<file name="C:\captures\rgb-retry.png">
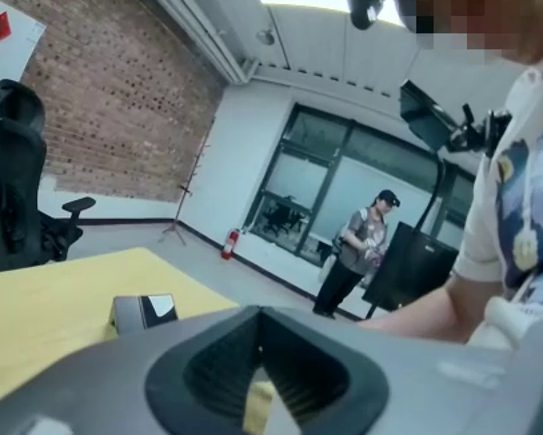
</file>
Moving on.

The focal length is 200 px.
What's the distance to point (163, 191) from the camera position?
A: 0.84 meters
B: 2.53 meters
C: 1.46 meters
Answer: B: 2.53 meters
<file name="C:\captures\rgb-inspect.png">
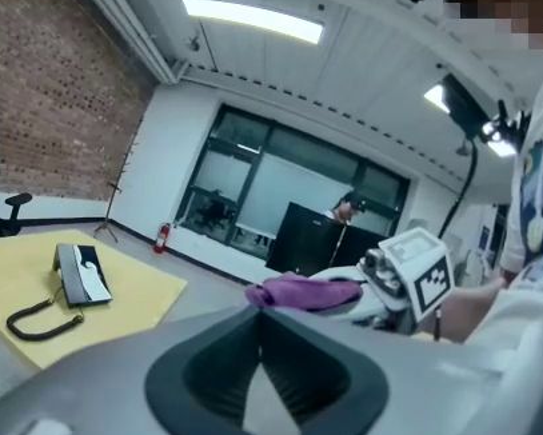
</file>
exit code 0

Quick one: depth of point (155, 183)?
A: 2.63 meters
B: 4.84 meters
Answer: A: 2.63 meters
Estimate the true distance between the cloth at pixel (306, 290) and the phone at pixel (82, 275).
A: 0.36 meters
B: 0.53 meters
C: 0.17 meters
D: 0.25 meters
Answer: B: 0.53 meters
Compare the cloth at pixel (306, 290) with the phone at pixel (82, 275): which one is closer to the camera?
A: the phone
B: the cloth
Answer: B: the cloth
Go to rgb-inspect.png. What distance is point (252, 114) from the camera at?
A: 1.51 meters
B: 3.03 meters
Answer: B: 3.03 meters
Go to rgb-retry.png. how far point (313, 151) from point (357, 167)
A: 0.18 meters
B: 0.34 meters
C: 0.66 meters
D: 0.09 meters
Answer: C: 0.66 meters
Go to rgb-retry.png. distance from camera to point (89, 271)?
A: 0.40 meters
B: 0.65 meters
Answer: A: 0.40 meters
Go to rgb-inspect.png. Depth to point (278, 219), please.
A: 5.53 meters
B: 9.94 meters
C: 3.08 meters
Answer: C: 3.08 meters
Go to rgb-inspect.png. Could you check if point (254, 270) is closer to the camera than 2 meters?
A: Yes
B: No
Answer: B: No
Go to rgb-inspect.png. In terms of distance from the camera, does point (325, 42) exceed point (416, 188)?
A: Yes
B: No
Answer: B: No
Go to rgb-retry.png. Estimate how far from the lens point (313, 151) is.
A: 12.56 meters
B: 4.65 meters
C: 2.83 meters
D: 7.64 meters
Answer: C: 2.83 meters
